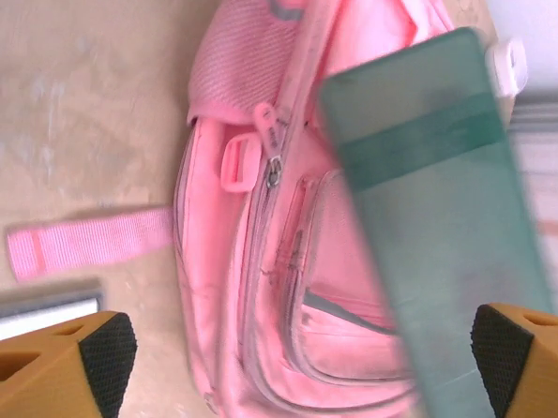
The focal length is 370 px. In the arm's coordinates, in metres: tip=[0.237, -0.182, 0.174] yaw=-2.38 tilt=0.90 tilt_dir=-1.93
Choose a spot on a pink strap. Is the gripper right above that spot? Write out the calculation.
Pink strap: at (40, 249)
Where the gripper would land: (84, 231)
Offset right in the image: about -0.020 m
Offset up in the image: about -0.007 m
Image right, in the arm's axes = (cos(yaw), sin(yaw)) = (cos(-2.38), sin(-2.38)) = (-0.724, -0.690)
Image up, in the arm's axes = (-sin(yaw), cos(yaw)) = (0.690, -0.724)
Move = offset right * image right + offset up * image up = -0.020 * (-0.724, -0.690) + (-0.007) * (0.690, -0.724) = (0.010, 0.019) m
Goal = tip + move = (0.237, -0.182) + (0.010, 0.019) = (0.247, -0.163) m
Distance to move = sqrt(0.010^2 + 0.019^2) = 0.021 m
Lined up (within 0.02 m)? 0.021 >= 0.02, so no
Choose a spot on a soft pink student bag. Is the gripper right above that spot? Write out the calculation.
Soft pink student bag: at (293, 337)
Where the gripper would land: (84, 231)
Offset right in the image: about 0.087 m
Offset up in the image: about -0.068 m
Image right, in the arm's axes = (cos(yaw), sin(yaw)) = (cos(-2.38), sin(-2.38)) = (-0.724, -0.690)
Image up, in the arm's axes = (-sin(yaw), cos(yaw)) = (0.690, -0.724)
Move = offset right * image right + offset up * image up = 0.087 * (-0.724, -0.690) + (-0.068) * (0.690, -0.724) = (-0.110, -0.011) m
Goal = tip + move = (0.237, -0.182) + (-0.110, -0.011) = (0.127, -0.193) m
Distance to move = sqrt((-0.110)^2 + (-0.011)^2) = 0.111 m
Lined up (within 0.02 m)? 0.111 >= 0.02, so no
